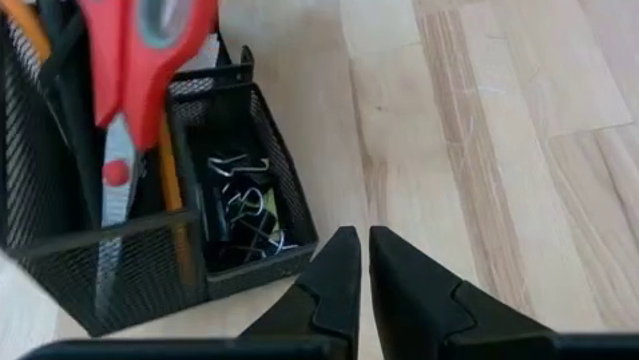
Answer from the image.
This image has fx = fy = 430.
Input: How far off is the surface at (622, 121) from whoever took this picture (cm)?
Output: Somewhere near 21.7 centimetres.
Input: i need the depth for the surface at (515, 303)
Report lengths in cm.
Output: Maybe 19.6 centimetres.
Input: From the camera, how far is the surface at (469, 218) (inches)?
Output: Roughly 8.5 inches from the viewpoint.
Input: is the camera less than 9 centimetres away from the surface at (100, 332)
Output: no
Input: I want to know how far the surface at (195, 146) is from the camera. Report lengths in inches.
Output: 10.3 inches or so.
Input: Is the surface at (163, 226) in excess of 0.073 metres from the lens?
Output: yes
